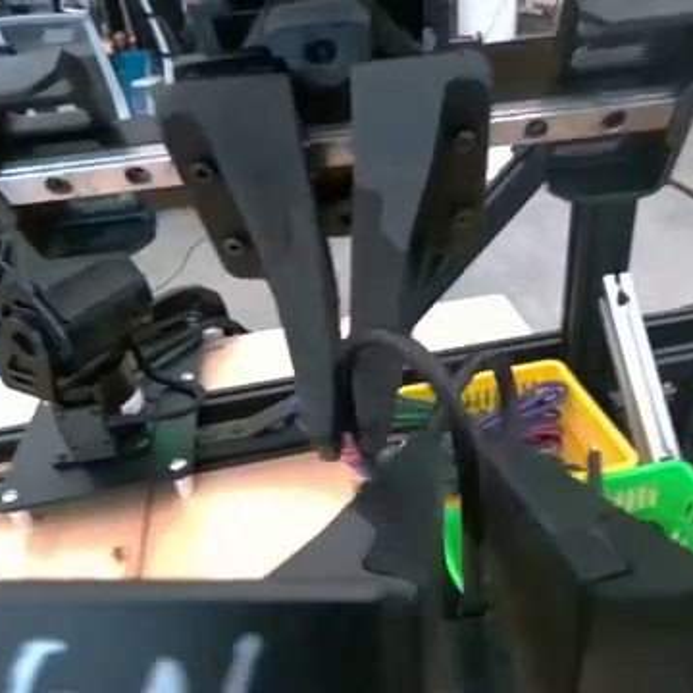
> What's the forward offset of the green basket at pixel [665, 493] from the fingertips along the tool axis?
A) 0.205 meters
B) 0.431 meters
A
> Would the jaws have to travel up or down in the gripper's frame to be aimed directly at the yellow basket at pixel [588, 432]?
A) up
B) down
B
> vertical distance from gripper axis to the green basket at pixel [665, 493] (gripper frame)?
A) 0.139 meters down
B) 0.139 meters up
A
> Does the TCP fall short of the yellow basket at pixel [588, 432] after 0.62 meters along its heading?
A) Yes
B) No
B
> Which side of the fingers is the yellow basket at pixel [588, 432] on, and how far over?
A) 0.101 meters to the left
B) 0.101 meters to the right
B
